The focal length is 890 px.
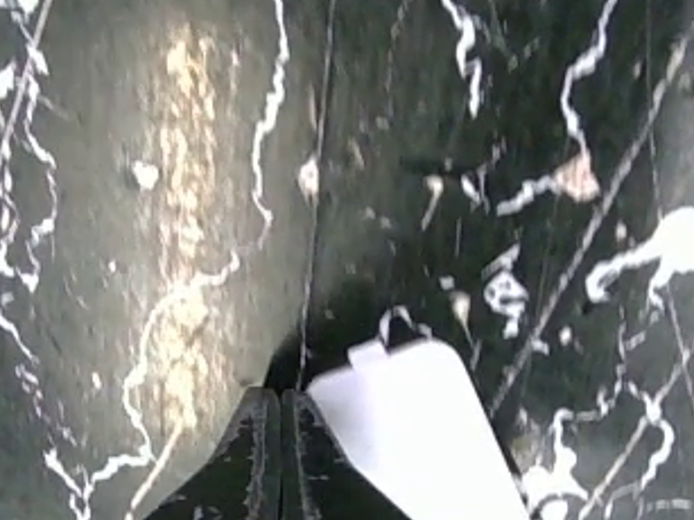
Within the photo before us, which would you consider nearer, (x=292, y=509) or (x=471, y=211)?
(x=292, y=509)

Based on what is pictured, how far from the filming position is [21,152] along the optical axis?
144 millimetres

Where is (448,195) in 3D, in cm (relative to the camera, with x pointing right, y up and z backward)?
(1.5, 1.0, -13.5)

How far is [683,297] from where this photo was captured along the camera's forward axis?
134mm

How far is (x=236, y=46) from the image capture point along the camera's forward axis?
0.133 metres

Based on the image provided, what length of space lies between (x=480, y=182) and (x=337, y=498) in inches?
2.26

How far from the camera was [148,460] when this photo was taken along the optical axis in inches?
6.28

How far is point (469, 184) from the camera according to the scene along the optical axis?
13.4 centimetres

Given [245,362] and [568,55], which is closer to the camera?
[568,55]

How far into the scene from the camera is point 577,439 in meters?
0.144

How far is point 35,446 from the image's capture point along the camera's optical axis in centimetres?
16.3

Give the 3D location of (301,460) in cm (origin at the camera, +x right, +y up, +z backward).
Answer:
(-0.6, -2.5, -10.9)

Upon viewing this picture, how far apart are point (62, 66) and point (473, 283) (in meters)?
0.073

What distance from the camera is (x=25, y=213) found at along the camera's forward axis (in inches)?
5.81

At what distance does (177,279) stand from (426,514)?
0.191ft

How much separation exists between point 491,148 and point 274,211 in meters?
0.035

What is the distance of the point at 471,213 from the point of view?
13.5 centimetres

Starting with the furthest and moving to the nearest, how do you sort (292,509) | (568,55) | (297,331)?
1. (297,331)
2. (568,55)
3. (292,509)

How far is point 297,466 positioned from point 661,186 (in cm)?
6.6

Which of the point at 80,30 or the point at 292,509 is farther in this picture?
the point at 80,30

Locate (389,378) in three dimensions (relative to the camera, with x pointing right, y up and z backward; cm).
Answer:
(0.7, -1.9, -14.5)

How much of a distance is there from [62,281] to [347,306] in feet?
0.163

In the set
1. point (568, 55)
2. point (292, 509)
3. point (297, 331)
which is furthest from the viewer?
point (297, 331)
